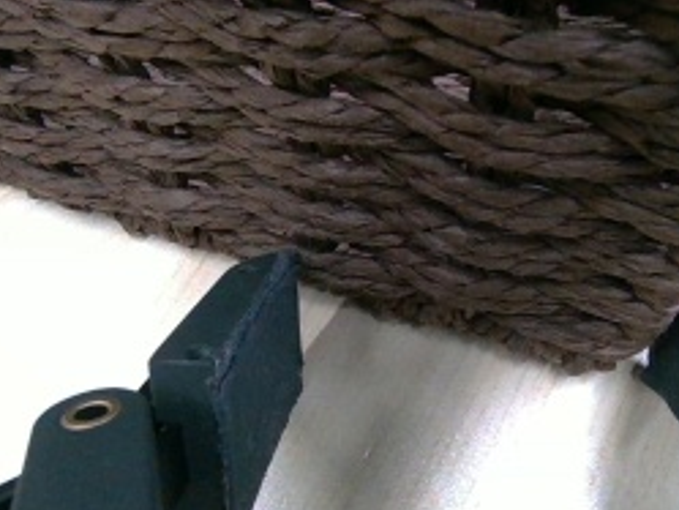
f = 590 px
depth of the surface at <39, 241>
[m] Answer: 0.120 meters
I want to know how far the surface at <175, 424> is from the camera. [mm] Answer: 66 millimeters
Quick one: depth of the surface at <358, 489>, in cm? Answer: 9.9 centimeters
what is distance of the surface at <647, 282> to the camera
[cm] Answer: 6.6 centimeters
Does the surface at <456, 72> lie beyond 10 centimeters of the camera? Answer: nope
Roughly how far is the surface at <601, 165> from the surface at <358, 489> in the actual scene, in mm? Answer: 68 millimeters
